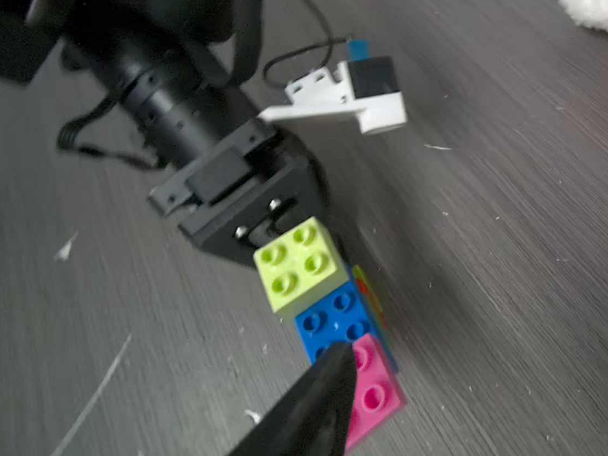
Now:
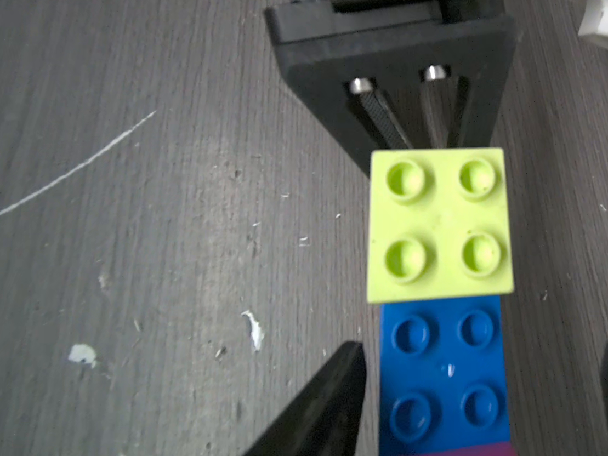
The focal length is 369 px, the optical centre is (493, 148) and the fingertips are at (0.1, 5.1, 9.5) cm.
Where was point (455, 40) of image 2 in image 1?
[275, 185]
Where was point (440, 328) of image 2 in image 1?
[325, 312]
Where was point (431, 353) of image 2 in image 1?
[325, 324]
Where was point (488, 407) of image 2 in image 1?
[362, 329]
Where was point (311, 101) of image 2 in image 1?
[221, 253]
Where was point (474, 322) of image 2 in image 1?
[341, 299]
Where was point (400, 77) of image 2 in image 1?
[257, 216]
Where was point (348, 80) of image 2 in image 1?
[233, 232]
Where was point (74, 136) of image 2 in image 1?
[81, 384]
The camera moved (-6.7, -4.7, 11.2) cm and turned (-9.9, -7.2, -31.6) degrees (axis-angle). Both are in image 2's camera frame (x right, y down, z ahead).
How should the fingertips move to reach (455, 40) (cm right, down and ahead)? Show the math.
Same point in image 1: (275, 185)
Lens distortion: small
Corrected for the turn = (275, 185) rotated by (9.9, 7.2, 31.6) degrees = (356, 21)
Shift in x = 356 - 455 = -99 px
Pixels from centre = 356 - 493 = -137 px
Depth = (focal length * move right - pixels from centre * move ahead) / shift = (369 * (-6.7) - (-137) * 11.2) / (-99) = (-2472.3 - (-1534.4)) / (-99) = -937.9 / (-99) = 9.5 cm
Right of the camera: about -1.0 cm
Down from the camera: about -2.6 cm
From the fingertips = (right, down, depth) - fingertips = (-1.0, -2.6, 9.5) - (0.1, 5.1, 9.5) = (-1.1, -7.7, 0.0) cm
Between the fingers? no
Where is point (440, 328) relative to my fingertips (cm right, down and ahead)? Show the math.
Same point in image 1: (325, 312)
Lens distortion: small
Corrected for the turn = (325, 312) rotated by (9.9, 7.2, 31.6) degrees = (343, 149)
Shift in y = 149 - 328 = -179 px
Pixels from centre = 149 - 148 = 1 px
Depth = (focal length * move down - pixels from centre * move ahead) / shift = (369 * (-4.7) - 1 * 11.2) / (-179) = (-1734.3 - 11.2) / (-179) = -1745.5 / (-179) = 9.8 cm
Right of the camera: about -1.4 cm
Down from the camera: about 4.4 cm
From the fingertips = (right, down, depth) - fingertips = (-1.4, 4.4, 9.8) - (0.1, 5.1, 9.5) = (-1.5, -0.7, 0.3) cm
Between the fingers? yes
